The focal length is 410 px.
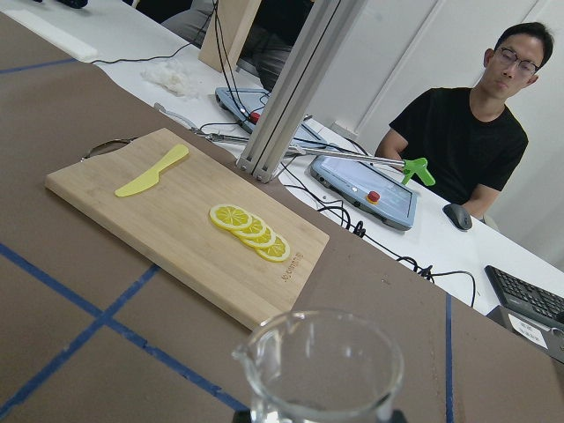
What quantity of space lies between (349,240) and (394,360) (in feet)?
1.858

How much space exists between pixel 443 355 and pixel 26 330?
52.2 centimetres

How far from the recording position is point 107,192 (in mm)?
506

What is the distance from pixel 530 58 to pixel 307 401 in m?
1.576

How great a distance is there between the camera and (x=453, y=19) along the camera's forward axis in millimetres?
2171

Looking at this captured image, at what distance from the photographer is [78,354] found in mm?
363

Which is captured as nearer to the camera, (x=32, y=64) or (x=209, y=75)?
(x=32, y=64)

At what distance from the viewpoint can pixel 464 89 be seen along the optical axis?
158.0 cm

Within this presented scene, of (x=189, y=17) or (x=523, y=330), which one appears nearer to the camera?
(x=523, y=330)

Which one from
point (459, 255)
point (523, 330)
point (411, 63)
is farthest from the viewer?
point (411, 63)

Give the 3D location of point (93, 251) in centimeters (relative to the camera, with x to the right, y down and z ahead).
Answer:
(-21.0, 4.6, 45.3)

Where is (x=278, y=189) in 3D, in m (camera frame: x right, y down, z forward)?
(-0.009, -0.037, 0.708)

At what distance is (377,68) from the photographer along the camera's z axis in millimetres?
2383

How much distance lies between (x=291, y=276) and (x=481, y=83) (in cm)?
131.5

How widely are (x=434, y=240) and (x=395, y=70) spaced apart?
157.0 cm

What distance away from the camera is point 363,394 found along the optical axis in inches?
5.70

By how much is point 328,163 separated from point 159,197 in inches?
24.54

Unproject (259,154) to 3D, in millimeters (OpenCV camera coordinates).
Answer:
(-39, -93, 684)

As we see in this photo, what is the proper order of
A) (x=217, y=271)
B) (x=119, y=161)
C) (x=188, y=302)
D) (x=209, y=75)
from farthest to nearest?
1. (x=209, y=75)
2. (x=119, y=161)
3. (x=217, y=271)
4. (x=188, y=302)

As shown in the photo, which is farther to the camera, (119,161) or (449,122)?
(449,122)

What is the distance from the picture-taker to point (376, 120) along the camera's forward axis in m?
2.525

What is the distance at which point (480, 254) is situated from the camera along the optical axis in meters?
1.150

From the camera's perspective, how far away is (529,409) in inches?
22.84
